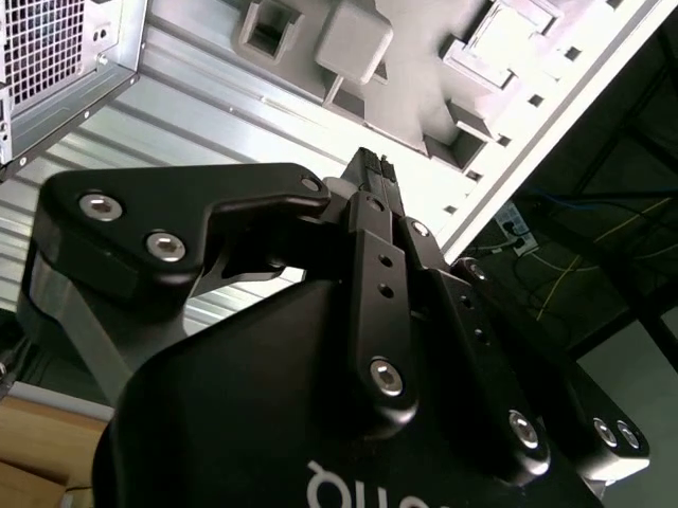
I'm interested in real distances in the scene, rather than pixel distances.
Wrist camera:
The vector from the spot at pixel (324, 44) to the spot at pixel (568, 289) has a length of 1646 millimeters.
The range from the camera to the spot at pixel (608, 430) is 93 millimeters.
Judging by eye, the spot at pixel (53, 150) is 383 millimeters from the camera.
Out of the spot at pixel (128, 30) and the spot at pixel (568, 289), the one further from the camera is the spot at pixel (568, 289).
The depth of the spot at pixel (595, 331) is 1708 millimeters.
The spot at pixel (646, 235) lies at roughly 1405 millimeters from the camera.
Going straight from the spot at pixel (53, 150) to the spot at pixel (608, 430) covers 454 millimeters.
